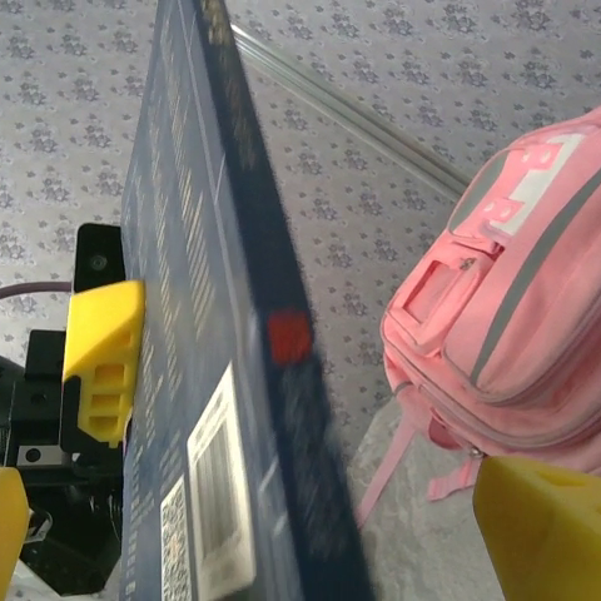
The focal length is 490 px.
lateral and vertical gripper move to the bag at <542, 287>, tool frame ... 8.0 inches right; 2.3 inches down
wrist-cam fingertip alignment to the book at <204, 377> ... 0.3 inches left; 0.9 inches up
